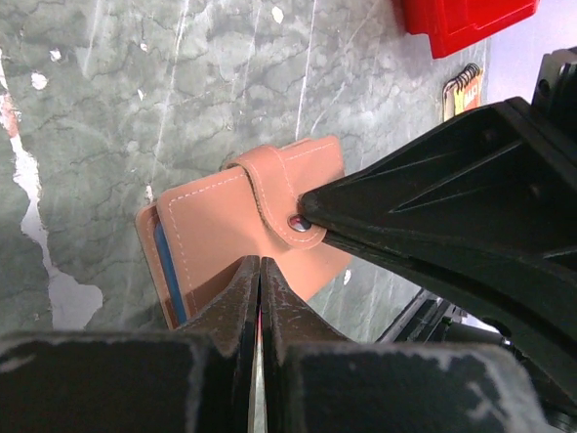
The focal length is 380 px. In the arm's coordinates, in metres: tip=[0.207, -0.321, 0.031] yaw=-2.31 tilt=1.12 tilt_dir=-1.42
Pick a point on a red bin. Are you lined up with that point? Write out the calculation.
Red bin: at (458, 13)
Where the gripper would land if lowered vertically: (266, 266)
Error right in the picture ≈ 0.167 m
Error up in the picture ≈ 0.142 m
Picture right, in the arm's axes = (cos(yaw), sin(yaw)) = (cos(-2.31), sin(-2.31)) = (-0.674, -0.739)
Picture up, in the arm's axes = (-sin(yaw), cos(yaw)) = (0.739, -0.674)
Move = error right × picture right + error up × picture up = 0.167 × (-0.674, -0.739) + 0.142 × (0.739, -0.674) = (-0.008, -0.219) m
Target = tip + move = (0.207, -0.321) + (-0.008, -0.219) = (0.199, -0.540) m
Length of the move = √((-0.008)² + (-0.219)²) = 0.219 m
Lined up (within 0.02 m)? 0.219 ≥ 0.02, so no
